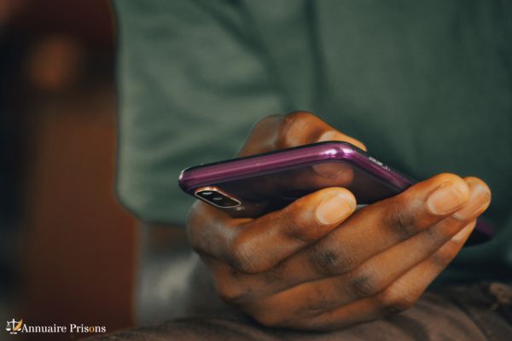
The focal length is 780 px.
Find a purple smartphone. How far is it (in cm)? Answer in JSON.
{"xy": [297, 180], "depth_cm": 34.9}
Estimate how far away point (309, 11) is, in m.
0.511
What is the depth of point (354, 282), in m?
0.381
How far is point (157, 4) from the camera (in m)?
0.507
